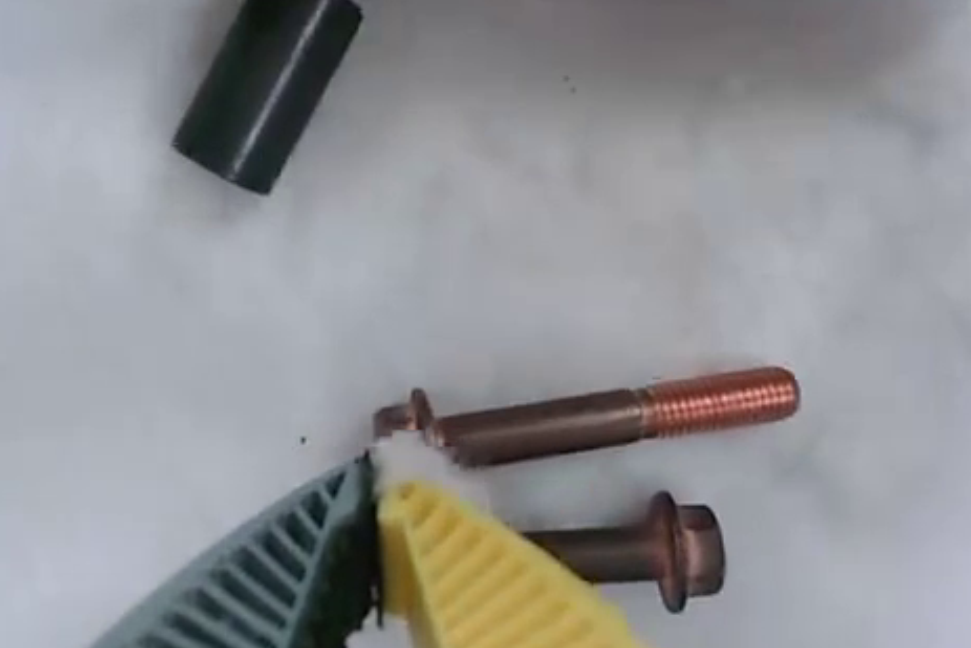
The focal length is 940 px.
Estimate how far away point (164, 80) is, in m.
0.17
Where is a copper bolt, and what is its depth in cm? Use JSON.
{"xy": [594, 422], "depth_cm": 16.9}
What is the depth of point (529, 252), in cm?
17.8
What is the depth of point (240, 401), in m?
0.17
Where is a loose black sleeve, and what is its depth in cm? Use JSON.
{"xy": [269, 70], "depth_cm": 15.6}
